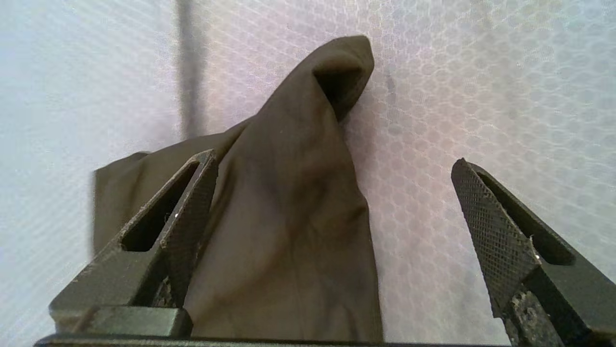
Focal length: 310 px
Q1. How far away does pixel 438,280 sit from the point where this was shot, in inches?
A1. About 6.0 inches from the camera.

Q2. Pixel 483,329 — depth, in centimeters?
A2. 14.6 centimeters.

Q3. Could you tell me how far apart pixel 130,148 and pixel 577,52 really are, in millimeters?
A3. It comes to 267 millimeters.

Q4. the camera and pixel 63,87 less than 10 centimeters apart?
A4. no

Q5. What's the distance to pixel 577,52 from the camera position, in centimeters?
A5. 15.1 centimeters or so.

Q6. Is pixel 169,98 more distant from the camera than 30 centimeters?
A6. no

